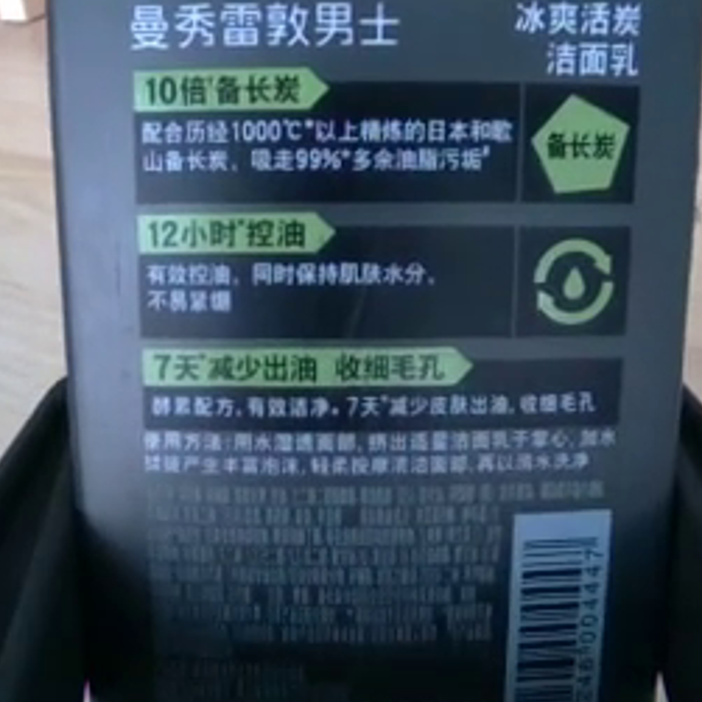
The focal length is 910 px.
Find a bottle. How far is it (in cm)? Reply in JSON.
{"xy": [378, 110], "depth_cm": 8.4}
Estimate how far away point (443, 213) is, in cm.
8.6
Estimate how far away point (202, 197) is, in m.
0.085
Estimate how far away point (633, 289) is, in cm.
8.9
